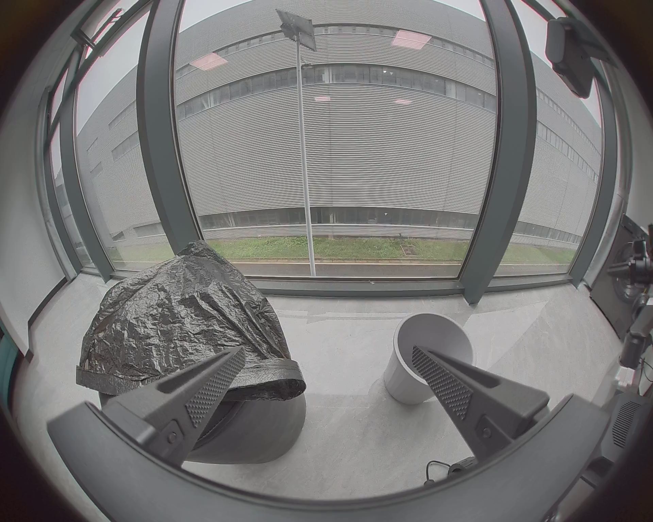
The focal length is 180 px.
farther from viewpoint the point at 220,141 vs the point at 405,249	point at 405,249
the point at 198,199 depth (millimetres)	683
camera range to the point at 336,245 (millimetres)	790
